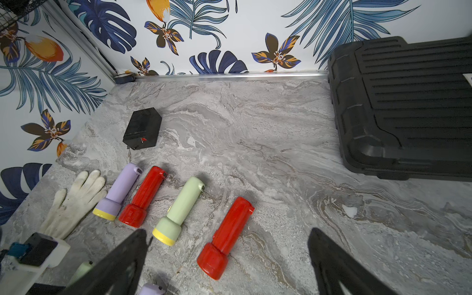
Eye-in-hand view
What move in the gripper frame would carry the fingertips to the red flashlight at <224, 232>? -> Left by 8 mm, then down by 158 mm, then forward by 124 mm.
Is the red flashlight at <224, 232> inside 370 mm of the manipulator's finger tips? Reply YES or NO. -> YES.
